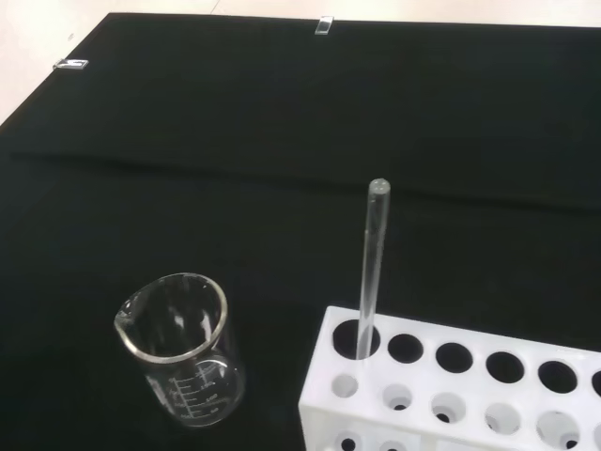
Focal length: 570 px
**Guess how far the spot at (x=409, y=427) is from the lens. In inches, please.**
12.3 in

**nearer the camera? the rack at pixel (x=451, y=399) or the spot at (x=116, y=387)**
the rack at pixel (x=451, y=399)

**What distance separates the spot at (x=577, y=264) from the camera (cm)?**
48.4 cm

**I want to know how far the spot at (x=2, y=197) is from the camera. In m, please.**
0.609 m

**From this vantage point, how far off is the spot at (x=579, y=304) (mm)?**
457 mm

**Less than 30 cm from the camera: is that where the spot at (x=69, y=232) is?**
no

